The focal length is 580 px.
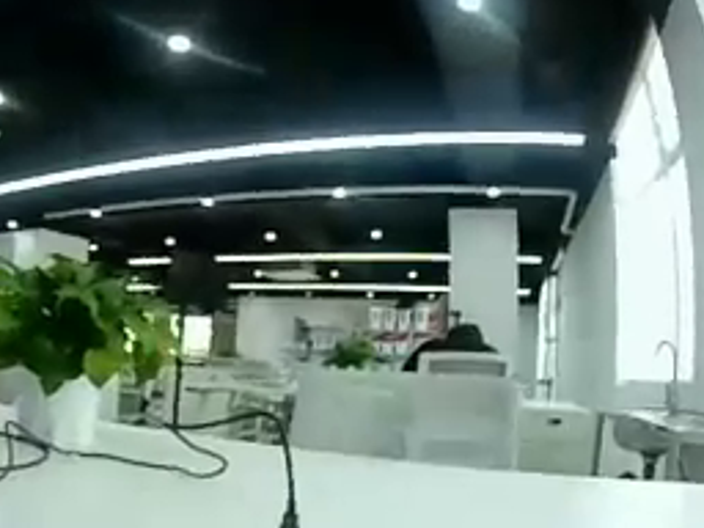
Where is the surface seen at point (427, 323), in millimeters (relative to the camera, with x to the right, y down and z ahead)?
(681, 506, 5142)

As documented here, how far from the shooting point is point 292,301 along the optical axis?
5.097 m

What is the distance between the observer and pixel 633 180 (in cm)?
357.2

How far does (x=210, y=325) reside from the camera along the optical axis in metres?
4.914

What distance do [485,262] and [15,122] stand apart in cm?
412.7

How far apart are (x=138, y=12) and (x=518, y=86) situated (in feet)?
7.852

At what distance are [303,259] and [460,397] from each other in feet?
13.551

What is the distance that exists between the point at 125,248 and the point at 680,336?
4.717 metres

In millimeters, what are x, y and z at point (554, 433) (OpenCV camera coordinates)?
(975, 731, 2522)

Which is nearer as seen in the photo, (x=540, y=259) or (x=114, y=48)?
(x=114, y=48)

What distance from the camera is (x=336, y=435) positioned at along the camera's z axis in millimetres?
1185

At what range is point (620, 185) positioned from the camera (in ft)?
12.931

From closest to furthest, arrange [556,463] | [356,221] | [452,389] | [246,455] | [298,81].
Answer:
[246,455]
[452,389]
[556,463]
[298,81]
[356,221]

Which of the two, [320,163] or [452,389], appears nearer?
[452,389]

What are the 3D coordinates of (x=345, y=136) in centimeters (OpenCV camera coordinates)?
(-2.1, -93.0, 418.9)

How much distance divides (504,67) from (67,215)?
13.070 feet

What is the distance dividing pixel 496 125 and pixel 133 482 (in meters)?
3.944

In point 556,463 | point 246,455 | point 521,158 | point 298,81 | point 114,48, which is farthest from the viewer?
point 521,158

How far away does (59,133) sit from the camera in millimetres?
3951

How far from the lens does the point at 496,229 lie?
532.4 centimetres

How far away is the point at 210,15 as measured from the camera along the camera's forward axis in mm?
2990

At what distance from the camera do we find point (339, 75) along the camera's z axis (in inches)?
142.27

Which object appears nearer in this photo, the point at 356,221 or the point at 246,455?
the point at 246,455
